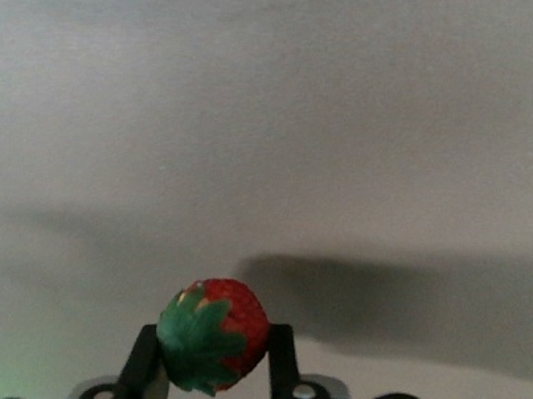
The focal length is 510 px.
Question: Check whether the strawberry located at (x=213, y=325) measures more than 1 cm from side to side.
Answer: yes

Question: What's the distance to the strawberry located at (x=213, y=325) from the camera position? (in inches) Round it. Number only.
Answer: 5

